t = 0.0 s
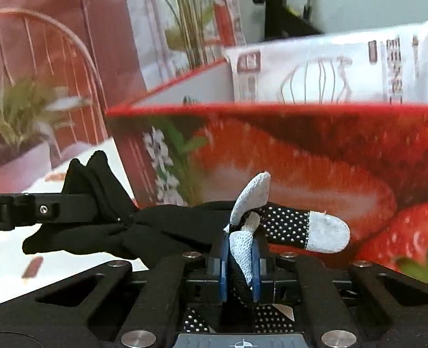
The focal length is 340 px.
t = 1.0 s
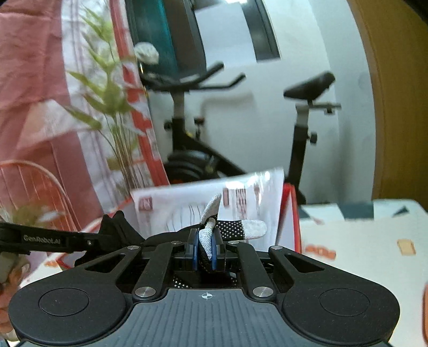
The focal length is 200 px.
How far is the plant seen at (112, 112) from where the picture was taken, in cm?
65.8 cm
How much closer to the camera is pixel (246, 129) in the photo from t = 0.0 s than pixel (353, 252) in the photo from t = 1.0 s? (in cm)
5.2 cm
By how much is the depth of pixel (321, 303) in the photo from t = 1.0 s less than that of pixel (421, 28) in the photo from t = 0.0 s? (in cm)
23.7 cm
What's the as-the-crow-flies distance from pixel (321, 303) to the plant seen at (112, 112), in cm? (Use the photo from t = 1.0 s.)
78.8 cm
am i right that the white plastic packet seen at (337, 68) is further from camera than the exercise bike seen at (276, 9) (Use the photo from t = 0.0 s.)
no
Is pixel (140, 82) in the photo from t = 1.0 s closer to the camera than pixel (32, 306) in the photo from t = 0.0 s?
no
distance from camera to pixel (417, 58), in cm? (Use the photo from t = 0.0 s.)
28.7 cm
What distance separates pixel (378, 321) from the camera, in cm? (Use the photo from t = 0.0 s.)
6.9 cm
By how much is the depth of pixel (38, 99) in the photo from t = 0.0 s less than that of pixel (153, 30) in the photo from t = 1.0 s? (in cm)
67.3 cm
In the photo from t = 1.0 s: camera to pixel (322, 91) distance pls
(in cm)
57.4 cm
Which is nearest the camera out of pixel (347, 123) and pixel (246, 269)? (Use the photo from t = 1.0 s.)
pixel (246, 269)
